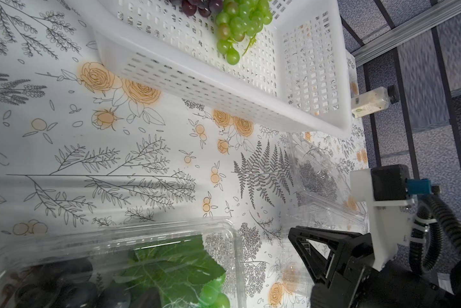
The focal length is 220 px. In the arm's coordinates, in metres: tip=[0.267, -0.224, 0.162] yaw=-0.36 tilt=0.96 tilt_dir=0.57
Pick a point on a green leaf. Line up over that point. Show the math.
Green leaf: at (175, 267)
Where the gripper would land: (150, 267)
Error right in the image ≈ 0.017 m
Error up in the image ≈ -0.001 m
Image right, in the arm's axes = (cos(yaw), sin(yaw)) = (cos(-0.36), sin(-0.36)) = (0.936, -0.352)
Image up, in the arm's axes = (-sin(yaw), cos(yaw)) = (0.352, 0.936)
Move = error right × image right + error up × image up = 0.017 × (0.936, -0.352) + (-0.001) × (0.352, 0.936) = (0.016, -0.007) m
Goal = tip + move = (0.267, -0.224) + (0.016, -0.007) = (0.283, -0.231) m
Length of the move = √(0.016² + (-0.007)²) = 0.017 m
Lined up to begin with (within 0.02 m)? 0.017 < 0.02, so yes
